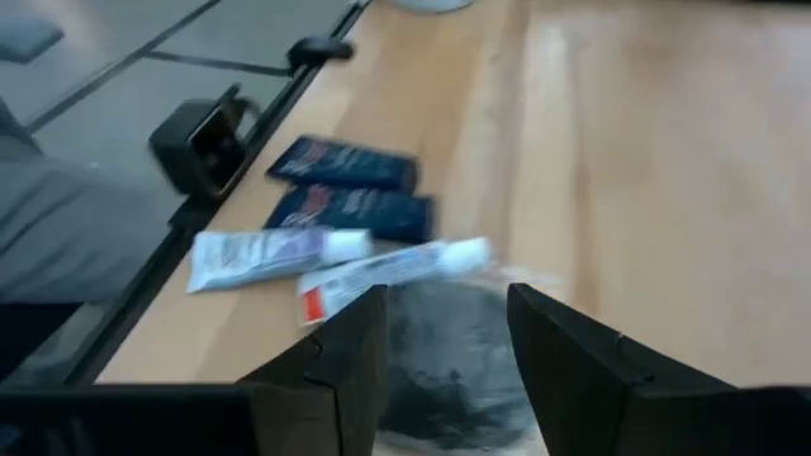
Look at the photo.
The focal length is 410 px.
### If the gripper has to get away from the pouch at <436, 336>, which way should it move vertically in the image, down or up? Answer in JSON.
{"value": "up"}

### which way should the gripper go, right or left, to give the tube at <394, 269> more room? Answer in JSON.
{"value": "right"}

